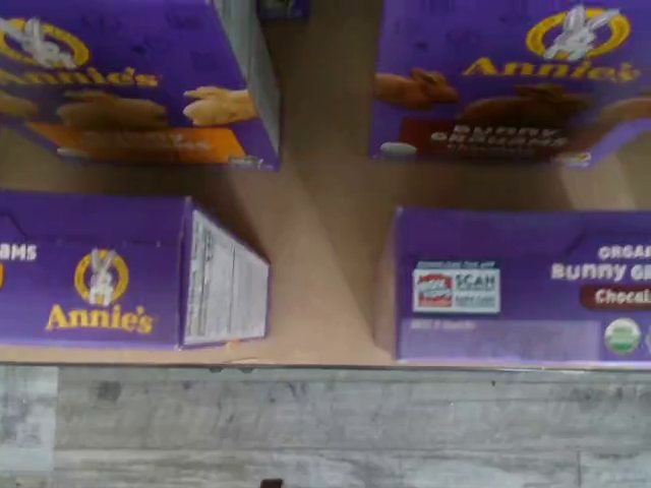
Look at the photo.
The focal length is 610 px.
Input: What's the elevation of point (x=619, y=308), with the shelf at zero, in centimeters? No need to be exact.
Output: Its height is 20 cm.
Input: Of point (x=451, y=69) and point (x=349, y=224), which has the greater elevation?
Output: Point (x=451, y=69) is higher.
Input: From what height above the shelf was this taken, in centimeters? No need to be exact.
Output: It's 38 cm up.
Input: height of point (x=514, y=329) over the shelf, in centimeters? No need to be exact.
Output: Its height is 20 cm.
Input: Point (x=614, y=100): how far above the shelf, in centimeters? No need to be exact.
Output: Its height is 10 cm.
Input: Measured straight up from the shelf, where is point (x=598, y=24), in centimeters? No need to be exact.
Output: It's 17 cm up.
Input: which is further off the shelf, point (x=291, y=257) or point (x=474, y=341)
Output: It's point (x=474, y=341).
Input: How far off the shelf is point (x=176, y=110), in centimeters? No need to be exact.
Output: Its height is 10 cm.
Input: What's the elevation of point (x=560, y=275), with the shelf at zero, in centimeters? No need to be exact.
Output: Its height is 20 cm.
